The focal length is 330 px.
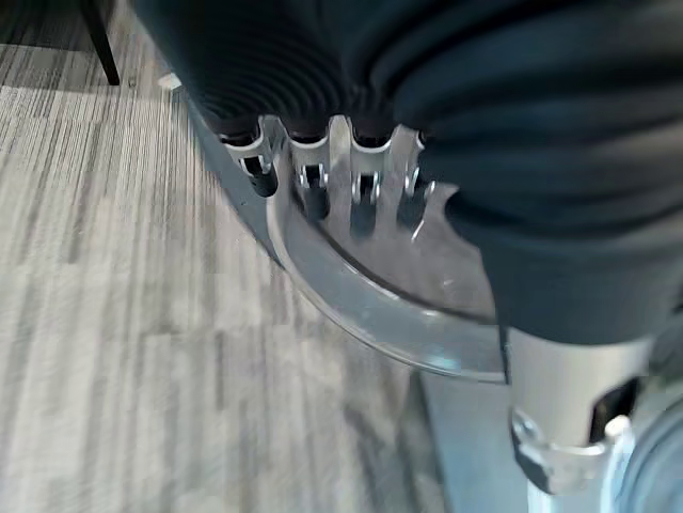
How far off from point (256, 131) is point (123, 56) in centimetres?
85.0

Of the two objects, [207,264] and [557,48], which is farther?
[207,264]

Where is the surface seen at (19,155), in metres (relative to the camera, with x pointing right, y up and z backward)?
(-0.538, 0.201, -0.540)

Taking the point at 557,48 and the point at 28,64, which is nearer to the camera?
the point at 557,48

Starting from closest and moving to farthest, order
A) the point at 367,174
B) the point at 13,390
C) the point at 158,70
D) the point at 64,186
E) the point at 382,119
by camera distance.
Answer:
the point at 382,119 < the point at 367,174 < the point at 13,390 < the point at 64,186 < the point at 158,70

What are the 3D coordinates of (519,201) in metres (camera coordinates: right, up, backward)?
(0.032, 0.014, -0.063)

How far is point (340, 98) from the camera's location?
79 mm

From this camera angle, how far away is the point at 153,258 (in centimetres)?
54.0

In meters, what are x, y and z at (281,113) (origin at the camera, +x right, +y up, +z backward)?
(-0.017, 0.042, -0.085)

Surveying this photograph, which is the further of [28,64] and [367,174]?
[28,64]

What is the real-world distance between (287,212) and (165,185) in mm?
529

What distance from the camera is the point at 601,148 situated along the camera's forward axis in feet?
0.170

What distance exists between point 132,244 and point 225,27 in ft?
1.896

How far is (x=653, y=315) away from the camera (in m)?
0.063

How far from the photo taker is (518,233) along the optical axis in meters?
0.066

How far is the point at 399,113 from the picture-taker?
71 millimetres

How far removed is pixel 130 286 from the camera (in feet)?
1.671

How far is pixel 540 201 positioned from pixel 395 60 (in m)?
0.037

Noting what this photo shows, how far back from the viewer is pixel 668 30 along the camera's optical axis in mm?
44

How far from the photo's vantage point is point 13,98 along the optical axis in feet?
1.897

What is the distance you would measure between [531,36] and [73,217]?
26.28 inches

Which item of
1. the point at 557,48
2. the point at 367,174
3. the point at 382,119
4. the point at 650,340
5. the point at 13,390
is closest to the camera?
the point at 557,48

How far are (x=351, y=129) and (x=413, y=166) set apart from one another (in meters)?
0.038
